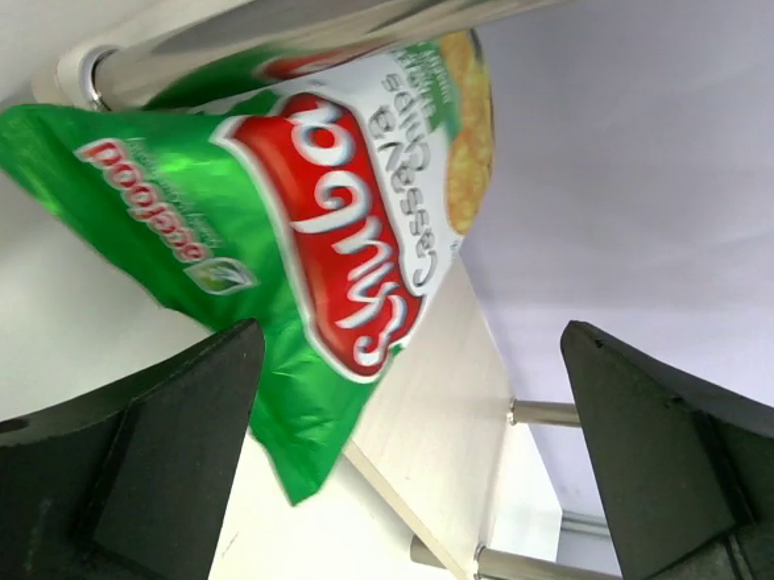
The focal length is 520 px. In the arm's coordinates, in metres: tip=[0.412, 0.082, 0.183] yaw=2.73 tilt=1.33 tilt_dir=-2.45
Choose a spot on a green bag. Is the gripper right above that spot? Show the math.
Green bag: pixel (307, 204)
Spot straight below the gripper: (70, 339)
Gap right in the image ≈ -0.004 m
Gap up in the image ≈ 0.044 m
Image right, in the arm's axes = (cos(yaw), sin(yaw)) = (cos(2.73), sin(2.73)) = (-0.916, 0.400)
Image up, in the arm's axes = (-sin(yaw), cos(yaw)) = (-0.400, -0.916)
Move = gap right * image right + gap up * image up = -0.004 * (-0.916, 0.400) + 0.044 * (-0.400, -0.916) = (-0.014, -0.042) m
Goal = tip + move = (0.412, 0.082) + (-0.014, -0.042) = (0.398, 0.040) m
Distance to move = sqrt((-0.014)^2 + (-0.042)^2) = 0.044 m
Lined up (within 0.02 m)? 0.044 >= 0.02, so no
